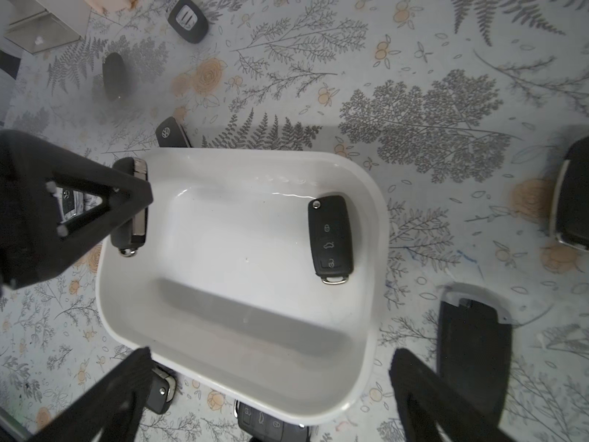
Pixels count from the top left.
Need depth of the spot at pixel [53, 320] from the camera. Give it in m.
I'd say 0.318 m.
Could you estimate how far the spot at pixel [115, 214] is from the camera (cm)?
About 15.4 cm from the camera.
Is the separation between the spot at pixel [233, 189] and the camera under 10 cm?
No
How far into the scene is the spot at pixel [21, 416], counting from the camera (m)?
0.309 m from the camera.
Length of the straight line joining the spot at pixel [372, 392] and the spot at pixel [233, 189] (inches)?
Looks like 8.3 in.
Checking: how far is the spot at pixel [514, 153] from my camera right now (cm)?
About 20.2 cm.
